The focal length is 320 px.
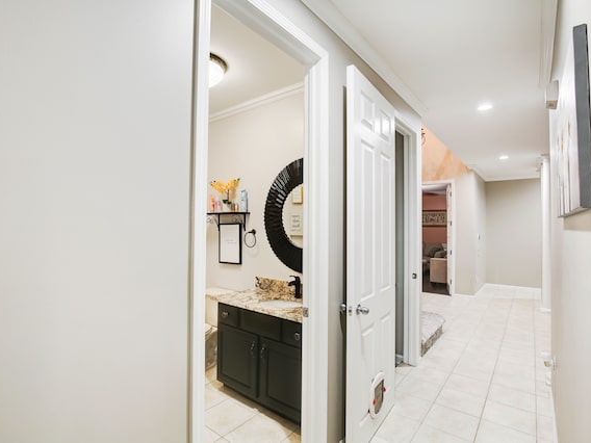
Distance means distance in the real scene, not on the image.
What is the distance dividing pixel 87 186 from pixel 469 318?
17.3 ft

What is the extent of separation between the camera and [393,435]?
2037 millimetres

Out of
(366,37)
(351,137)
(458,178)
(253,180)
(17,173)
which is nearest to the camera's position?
(17,173)

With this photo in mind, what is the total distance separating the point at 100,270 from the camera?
83cm

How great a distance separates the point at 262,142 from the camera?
3.01 metres

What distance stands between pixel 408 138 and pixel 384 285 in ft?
5.43

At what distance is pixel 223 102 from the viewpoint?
3154 millimetres

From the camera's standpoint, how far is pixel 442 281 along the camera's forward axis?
7268mm

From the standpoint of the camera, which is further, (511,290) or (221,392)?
(511,290)

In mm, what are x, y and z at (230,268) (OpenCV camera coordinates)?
(-671, 490, 3254)

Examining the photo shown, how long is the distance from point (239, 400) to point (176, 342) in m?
1.84

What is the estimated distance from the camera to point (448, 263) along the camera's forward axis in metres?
6.45

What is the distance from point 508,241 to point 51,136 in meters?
8.69

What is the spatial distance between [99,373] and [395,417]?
2105 mm

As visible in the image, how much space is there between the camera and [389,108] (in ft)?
7.29

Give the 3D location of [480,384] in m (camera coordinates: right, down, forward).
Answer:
(1.58, 1.39, 2.70)

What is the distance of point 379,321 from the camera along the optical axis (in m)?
2.02

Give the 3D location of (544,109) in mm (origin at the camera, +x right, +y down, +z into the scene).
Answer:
(2522, -1131, 3195)

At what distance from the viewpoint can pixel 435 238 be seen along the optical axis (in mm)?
9059

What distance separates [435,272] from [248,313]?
20.2ft

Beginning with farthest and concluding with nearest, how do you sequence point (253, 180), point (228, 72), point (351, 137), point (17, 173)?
1. point (253, 180)
2. point (228, 72)
3. point (351, 137)
4. point (17, 173)

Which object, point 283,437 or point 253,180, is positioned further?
point 253,180
